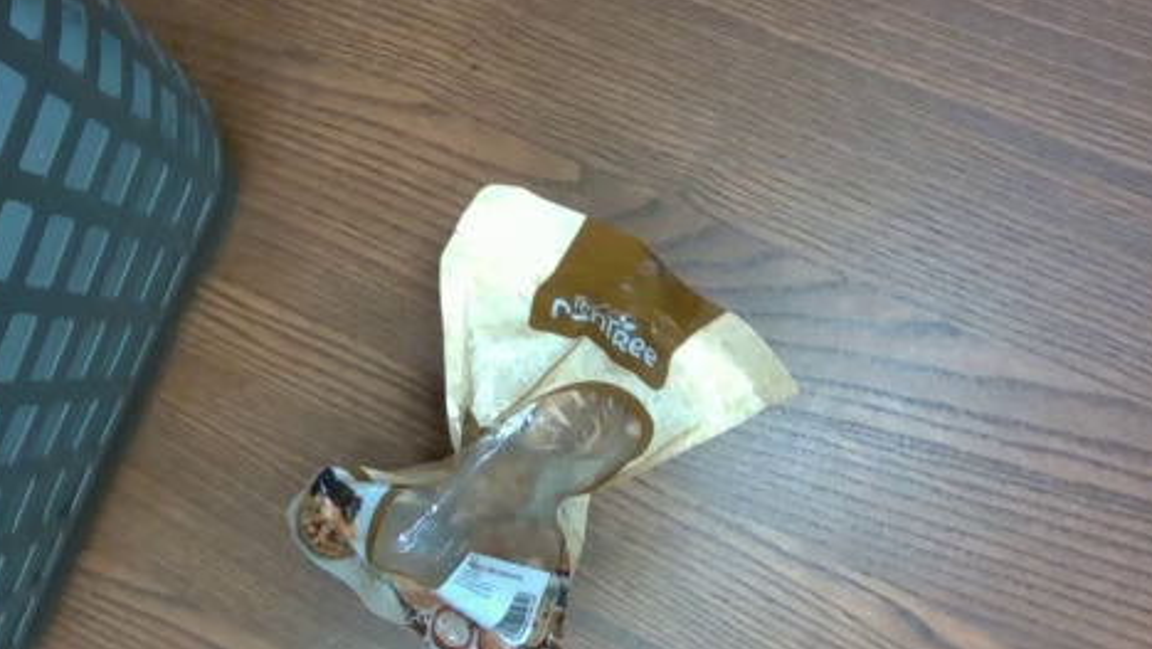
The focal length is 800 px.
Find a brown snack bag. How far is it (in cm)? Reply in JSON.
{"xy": [605, 371], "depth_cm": 32.7}
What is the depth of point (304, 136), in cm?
40.5
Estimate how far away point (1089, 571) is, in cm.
35.3
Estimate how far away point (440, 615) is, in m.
0.338
